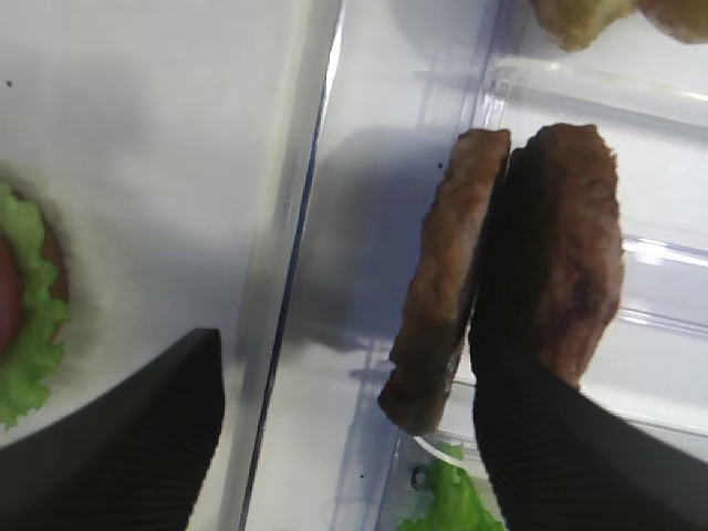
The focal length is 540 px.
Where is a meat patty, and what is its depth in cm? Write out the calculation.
Location: (426, 351)
Opposite edges: (406, 430), (482, 130)
Size in the image = √((482 - 406)² + (430 - 130)²) = 309 px
Real size ≈ 8.4 cm
Distance from the camera = focal length × real size / size in the image = 540 × 8.4 / 309 = 14.7 cm
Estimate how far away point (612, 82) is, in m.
0.201
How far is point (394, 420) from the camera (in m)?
0.145
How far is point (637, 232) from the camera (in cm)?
21.0
